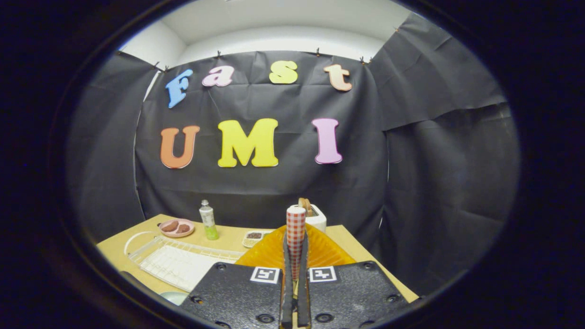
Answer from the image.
Question: Any idea how far the spoon at (295, 233) is from pixel (337, 68)?
a. 60 cm
b. 29 cm
c. 124 cm
Answer: c

Question: Which one is more distant from the lens: pixel (206, 216) or the spoon at (295, 233)?
a. the spoon at (295, 233)
b. pixel (206, 216)
Answer: b

Question: How far is pixel (226, 94) from where the picture was taken?
a. 146 cm
b. 80 cm
c. 264 cm
Answer: b

